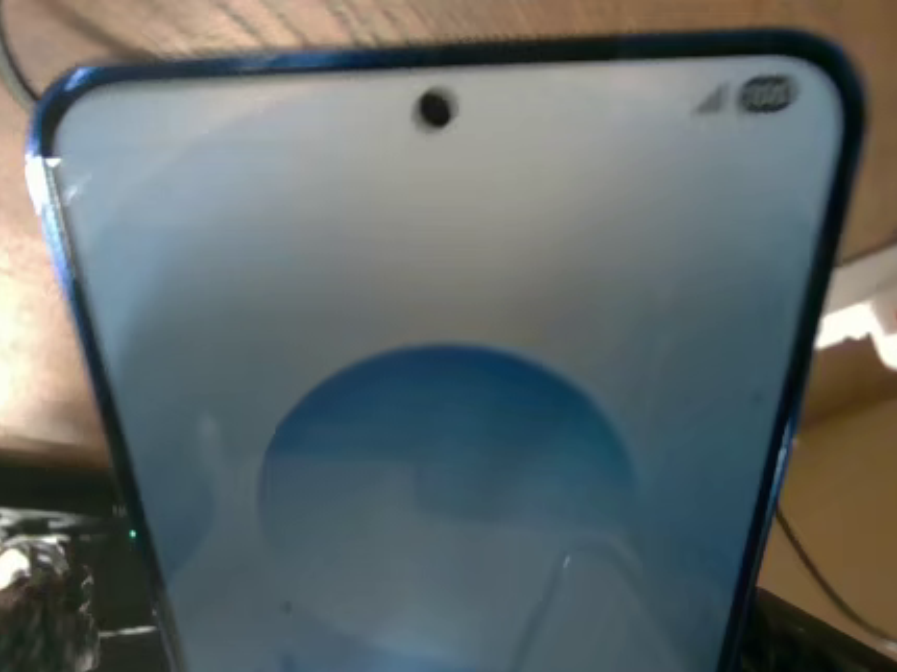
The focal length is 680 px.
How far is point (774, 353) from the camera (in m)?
0.066
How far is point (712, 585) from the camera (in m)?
0.079
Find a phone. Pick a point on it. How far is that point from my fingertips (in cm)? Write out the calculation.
Where the fingertips would meet: at (402, 616), depth ~ 9.5 cm
Phone: at (443, 264), depth ~ 6.4 cm
Forward = object depth - fingertip depth = 6.4 - 9.5 = -3.1 cm
Right of the fingertips ~ 0.4 cm
Down from the fingertips ~ -4.4 cm
Distance = sqrt(forward**2 + right**2 + down**2) = sqrt((-3.1)**2 + 0.4**2 + (-4.4)**2) = 5.4 cm
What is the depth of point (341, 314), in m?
0.066
